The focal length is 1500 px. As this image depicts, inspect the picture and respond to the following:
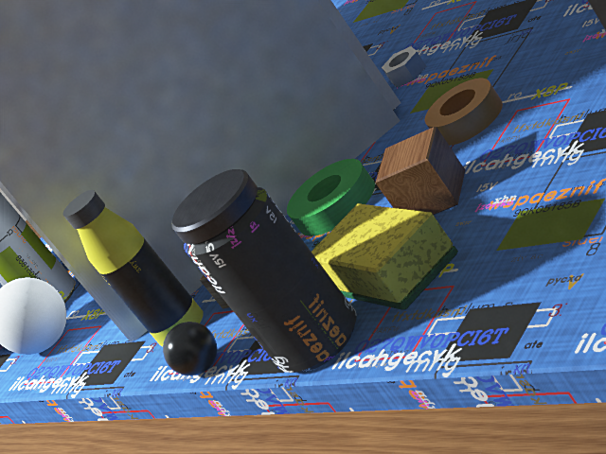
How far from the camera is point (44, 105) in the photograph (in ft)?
3.764

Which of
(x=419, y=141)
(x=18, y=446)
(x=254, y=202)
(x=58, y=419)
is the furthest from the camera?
(x=18, y=446)

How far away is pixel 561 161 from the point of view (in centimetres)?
104.1

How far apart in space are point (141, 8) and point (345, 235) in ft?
0.831

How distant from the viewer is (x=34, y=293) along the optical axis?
1.280m

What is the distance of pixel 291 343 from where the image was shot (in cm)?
99.9

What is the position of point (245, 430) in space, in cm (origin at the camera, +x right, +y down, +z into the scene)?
(-8.8, 31.5, 231.7)

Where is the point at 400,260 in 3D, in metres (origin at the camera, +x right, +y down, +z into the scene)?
(0.065, 0.022, 0.999)

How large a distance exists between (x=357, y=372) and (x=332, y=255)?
99 mm

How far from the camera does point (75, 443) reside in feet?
8.611

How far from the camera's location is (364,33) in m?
1.468

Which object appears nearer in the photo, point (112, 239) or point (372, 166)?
point (112, 239)

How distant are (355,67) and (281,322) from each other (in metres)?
0.312

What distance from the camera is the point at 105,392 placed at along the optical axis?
46.28 inches

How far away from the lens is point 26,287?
4.211ft

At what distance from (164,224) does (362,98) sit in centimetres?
19.4

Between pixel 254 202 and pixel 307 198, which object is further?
pixel 307 198

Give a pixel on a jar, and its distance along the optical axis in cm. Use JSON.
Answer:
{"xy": [264, 271], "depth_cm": 97.4}
